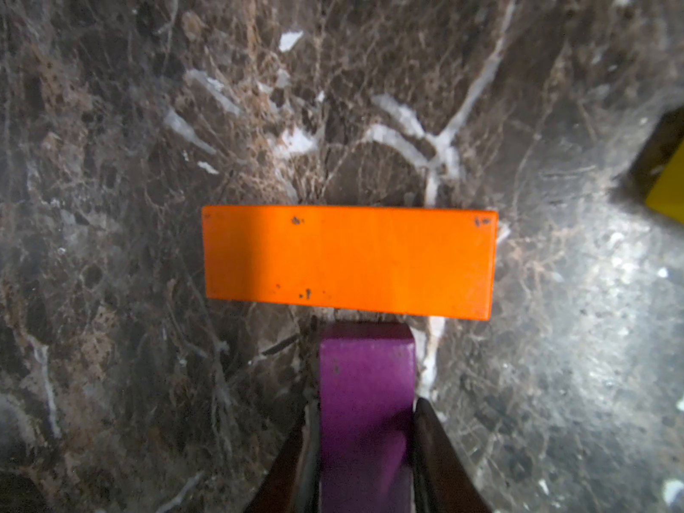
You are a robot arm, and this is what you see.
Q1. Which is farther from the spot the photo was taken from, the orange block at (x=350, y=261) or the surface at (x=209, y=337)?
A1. the surface at (x=209, y=337)

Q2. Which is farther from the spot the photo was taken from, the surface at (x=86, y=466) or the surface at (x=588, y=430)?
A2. the surface at (x=86, y=466)

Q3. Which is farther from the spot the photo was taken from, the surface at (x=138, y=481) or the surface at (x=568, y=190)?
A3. the surface at (x=138, y=481)

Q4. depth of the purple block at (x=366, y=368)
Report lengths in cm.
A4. approx. 8.5 cm

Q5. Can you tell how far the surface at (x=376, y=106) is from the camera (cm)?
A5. approx. 9.0 cm

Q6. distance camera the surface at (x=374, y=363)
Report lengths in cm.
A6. approx. 8.5 cm

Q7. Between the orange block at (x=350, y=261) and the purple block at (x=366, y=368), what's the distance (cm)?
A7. approx. 3.0 cm

